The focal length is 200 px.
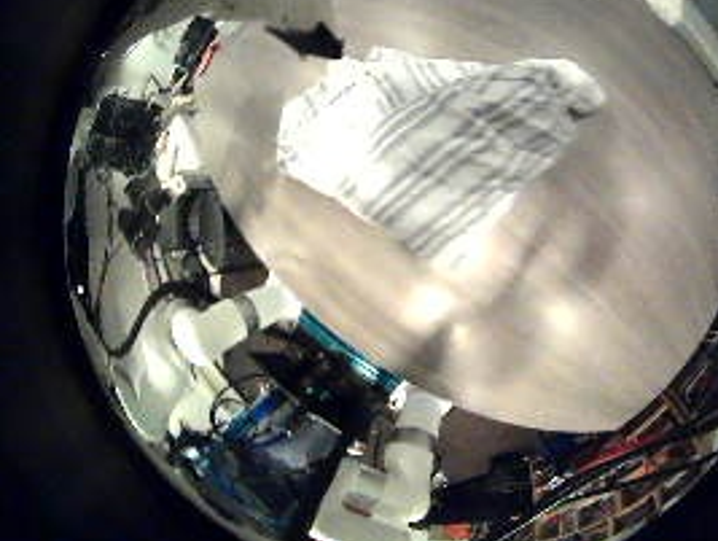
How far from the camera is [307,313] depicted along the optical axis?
570mm

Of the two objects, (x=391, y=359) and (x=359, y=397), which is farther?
(x=359, y=397)

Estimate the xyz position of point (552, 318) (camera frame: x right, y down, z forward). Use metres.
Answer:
(0.277, 0.095, 0.215)

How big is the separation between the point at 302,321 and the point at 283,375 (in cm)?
17.1

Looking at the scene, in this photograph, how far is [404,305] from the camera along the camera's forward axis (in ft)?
1.07

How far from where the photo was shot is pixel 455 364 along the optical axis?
31.5 cm

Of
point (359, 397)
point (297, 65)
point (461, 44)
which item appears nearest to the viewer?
point (461, 44)

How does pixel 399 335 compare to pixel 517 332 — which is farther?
pixel 399 335

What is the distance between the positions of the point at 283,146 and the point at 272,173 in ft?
0.35

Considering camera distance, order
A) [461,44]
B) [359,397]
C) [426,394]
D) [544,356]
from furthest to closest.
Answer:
1. [359,397]
2. [426,394]
3. [544,356]
4. [461,44]

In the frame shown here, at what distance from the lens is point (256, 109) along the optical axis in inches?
15.37

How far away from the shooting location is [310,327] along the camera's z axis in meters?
0.59

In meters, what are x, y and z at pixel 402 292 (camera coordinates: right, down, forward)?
(0.066, 0.035, 0.320)

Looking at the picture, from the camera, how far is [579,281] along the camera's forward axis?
0.18 m

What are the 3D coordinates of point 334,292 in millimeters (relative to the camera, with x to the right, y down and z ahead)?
(-45, 40, 387)

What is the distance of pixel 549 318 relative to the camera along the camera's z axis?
8.56 inches

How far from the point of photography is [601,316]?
171mm

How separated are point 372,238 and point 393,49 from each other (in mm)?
324

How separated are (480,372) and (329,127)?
0.47m

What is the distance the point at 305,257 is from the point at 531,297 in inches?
15.40

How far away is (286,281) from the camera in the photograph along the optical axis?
448mm

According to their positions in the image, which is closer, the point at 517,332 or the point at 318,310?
the point at 517,332

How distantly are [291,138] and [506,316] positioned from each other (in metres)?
0.43
